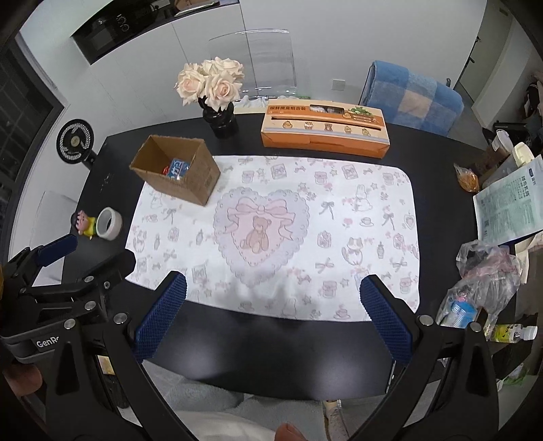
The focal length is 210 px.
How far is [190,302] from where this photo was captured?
1.435ft

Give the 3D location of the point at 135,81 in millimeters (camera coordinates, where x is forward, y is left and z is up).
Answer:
(1094, 1046, 1022)

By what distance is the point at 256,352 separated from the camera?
38.5 centimetres

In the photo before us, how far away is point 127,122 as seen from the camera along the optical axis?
1.50 metres

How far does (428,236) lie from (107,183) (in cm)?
106.1

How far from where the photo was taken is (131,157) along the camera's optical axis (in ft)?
2.07

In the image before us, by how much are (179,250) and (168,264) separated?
49 mm

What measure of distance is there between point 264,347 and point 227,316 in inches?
4.26

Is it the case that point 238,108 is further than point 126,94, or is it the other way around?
point 126,94

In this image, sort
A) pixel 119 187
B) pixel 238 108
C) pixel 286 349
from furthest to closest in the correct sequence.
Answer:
pixel 238 108, pixel 119 187, pixel 286 349

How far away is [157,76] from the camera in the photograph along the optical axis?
1100mm

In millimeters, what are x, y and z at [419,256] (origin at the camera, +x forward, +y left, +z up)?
(415, -361, -103)

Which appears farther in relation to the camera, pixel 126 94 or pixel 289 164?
pixel 126 94

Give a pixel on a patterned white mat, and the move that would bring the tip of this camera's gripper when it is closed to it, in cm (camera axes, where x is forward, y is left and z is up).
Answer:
(272, 230), offset (35.0, 0.2, 0.0)

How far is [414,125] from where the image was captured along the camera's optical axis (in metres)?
0.67

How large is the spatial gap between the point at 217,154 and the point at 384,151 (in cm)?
46.7

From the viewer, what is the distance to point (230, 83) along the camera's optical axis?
1.303 feet

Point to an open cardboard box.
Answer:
(176, 176)

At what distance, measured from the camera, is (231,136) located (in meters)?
0.59
